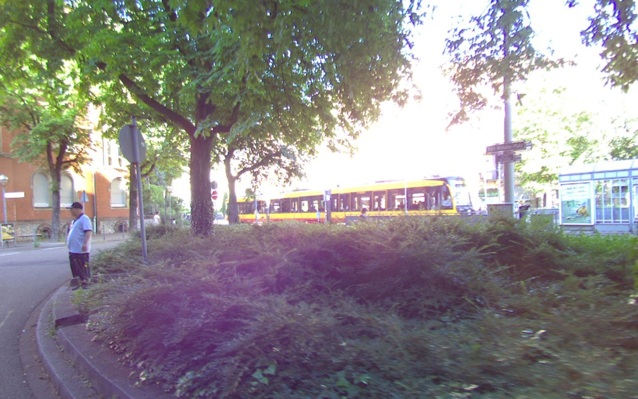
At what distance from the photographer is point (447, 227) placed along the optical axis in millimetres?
5608

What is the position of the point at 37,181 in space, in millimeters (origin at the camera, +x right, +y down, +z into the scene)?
(-19050, -1208, 26016)

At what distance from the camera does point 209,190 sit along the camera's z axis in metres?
12.7

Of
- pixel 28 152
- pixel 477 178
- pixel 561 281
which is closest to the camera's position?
pixel 561 281

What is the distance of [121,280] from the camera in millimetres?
8196

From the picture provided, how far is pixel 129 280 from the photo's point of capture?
8222 millimetres

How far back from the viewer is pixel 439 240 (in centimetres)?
543

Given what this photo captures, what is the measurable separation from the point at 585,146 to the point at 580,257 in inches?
1365

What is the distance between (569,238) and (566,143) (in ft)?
120

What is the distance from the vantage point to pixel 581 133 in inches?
1346

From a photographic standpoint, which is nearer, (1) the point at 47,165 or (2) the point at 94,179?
(1) the point at 47,165

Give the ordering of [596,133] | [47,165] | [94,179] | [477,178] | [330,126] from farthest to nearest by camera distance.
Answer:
[477,178] > [596,133] > [94,179] > [47,165] > [330,126]

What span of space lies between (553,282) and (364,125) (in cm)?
583

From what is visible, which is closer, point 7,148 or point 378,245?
point 378,245

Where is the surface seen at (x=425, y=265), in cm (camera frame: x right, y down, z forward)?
(115, 69, 436)

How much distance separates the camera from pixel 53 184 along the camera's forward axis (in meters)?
22.9

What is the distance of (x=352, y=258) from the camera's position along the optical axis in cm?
526

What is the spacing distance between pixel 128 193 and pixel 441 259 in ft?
110

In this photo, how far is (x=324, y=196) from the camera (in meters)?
34.4

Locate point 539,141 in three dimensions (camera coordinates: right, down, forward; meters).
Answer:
(20.21, -5.12, 37.57)

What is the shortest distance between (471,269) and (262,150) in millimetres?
15636

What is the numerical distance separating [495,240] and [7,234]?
23740 mm
